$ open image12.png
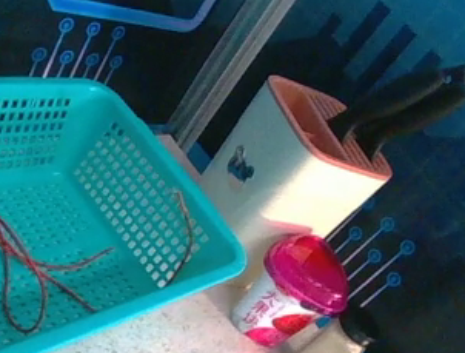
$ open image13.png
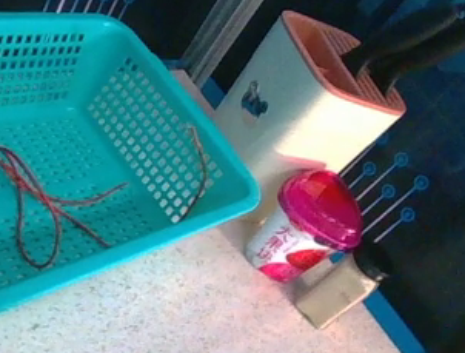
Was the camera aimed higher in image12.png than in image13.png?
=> yes
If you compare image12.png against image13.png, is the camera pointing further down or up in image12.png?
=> up
